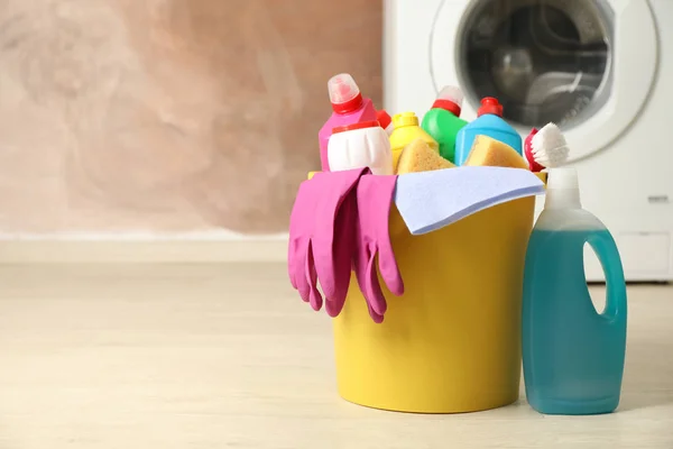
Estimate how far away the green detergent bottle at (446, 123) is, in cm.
208.0
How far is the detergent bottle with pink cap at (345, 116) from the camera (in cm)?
199.1
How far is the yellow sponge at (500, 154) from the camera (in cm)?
195.3
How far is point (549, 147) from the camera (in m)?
1.99
